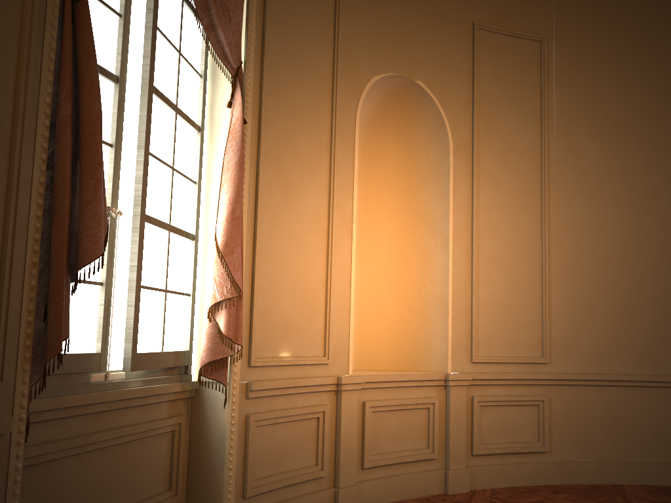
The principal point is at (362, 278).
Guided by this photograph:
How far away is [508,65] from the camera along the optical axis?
4943 millimetres

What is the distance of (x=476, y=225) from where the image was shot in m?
4.67

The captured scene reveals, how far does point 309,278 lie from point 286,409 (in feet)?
2.71

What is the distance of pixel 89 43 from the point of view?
205 centimetres

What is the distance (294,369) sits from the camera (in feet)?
11.7

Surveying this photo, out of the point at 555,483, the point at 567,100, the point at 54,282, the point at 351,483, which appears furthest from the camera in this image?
the point at 567,100

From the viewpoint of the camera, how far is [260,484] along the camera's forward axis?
3.27 metres

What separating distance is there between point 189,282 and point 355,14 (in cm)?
232

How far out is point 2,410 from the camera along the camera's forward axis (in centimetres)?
178

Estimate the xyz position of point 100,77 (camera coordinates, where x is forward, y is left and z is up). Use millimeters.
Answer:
(2578, 1161, 891)

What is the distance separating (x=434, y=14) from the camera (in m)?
4.67

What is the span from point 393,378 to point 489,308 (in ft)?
3.53

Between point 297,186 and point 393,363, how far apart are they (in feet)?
5.76

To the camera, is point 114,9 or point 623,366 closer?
point 114,9

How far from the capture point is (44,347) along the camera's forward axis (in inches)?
80.2

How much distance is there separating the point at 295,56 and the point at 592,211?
112 inches

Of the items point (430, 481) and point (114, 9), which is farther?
point (430, 481)

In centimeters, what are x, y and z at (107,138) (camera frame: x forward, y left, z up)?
(262, 115, 63)

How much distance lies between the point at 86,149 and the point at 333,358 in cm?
221

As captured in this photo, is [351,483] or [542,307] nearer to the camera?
[351,483]

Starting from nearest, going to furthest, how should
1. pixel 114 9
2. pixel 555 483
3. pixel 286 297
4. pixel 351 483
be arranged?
pixel 114 9 → pixel 286 297 → pixel 351 483 → pixel 555 483

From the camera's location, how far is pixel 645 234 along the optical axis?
4973 millimetres

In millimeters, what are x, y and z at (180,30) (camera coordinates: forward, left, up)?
(3048, 954, 1301)
